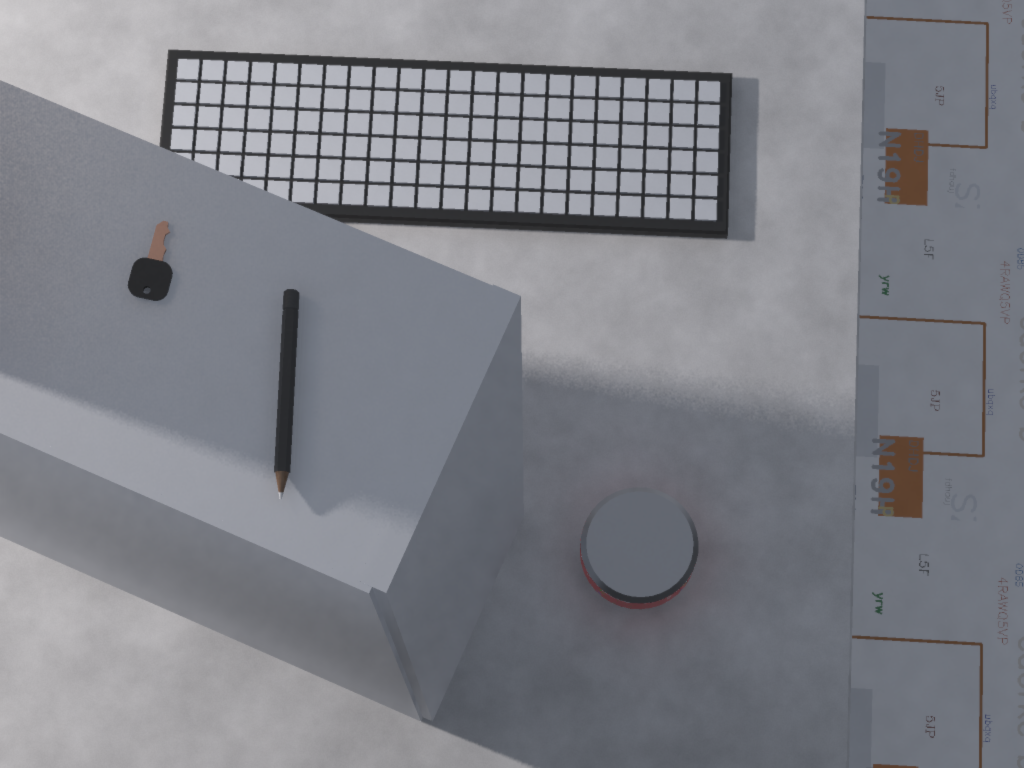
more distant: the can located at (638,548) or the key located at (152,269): can
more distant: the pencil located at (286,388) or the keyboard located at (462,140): keyboard
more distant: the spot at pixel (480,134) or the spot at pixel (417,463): spot at pixel (480,134)
